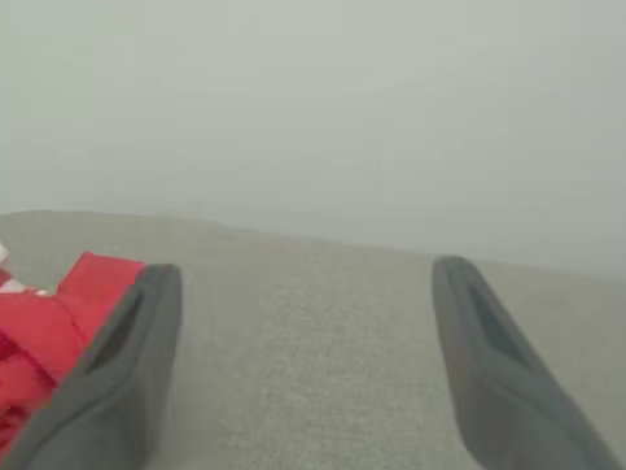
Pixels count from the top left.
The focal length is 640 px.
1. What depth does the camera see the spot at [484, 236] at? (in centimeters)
~64.8 cm
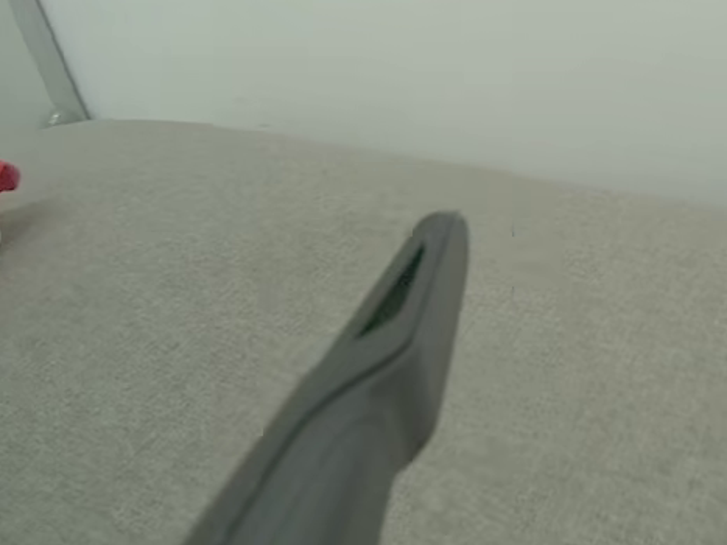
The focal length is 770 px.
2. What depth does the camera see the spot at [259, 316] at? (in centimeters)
~40.2 cm
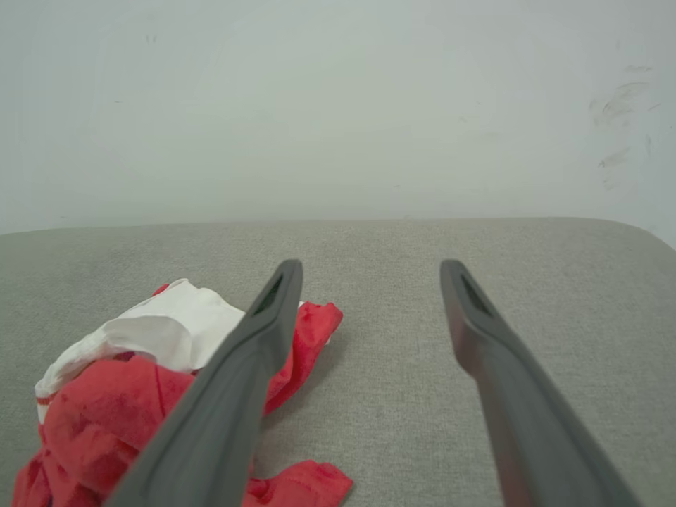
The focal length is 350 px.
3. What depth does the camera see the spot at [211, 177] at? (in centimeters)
~68.1 cm
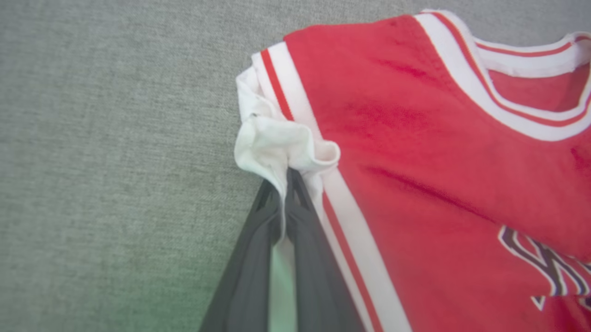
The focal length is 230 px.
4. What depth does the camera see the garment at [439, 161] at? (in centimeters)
~10.2 cm
